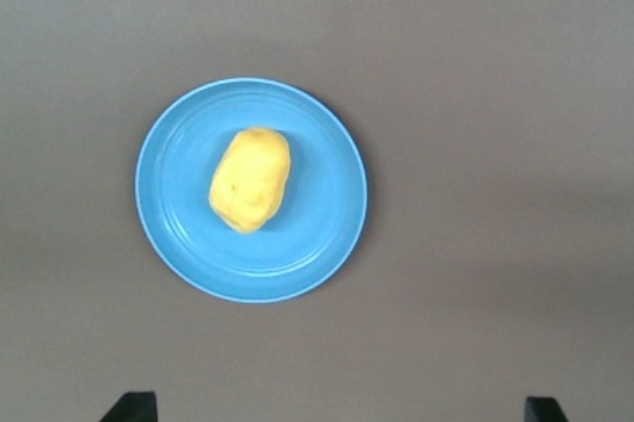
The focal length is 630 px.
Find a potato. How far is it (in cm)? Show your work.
Location: (247, 189)
Edge pixels: (230, 224), (275, 133)
Apparent size = √((275 - 230)² + (224 - 133)²) = 102 px
Actual size ≈ 8.5 cm
Distance from the camera = focal length × actual size / apparent size = 630 × 8.5 / 102 = 52.5 cm
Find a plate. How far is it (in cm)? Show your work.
Location: (279, 261)
Edge pixels: (135, 190), (367, 190)
Apparent size = 367 - 135 = 232 px
Actual size ≈ 19.9 cm
Distance from the camera = focal length × actual size / apparent size = 630 × 19.9 / 232 = 54.0 cm
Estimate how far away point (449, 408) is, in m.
0.60
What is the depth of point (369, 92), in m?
0.54
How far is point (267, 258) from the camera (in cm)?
56.1
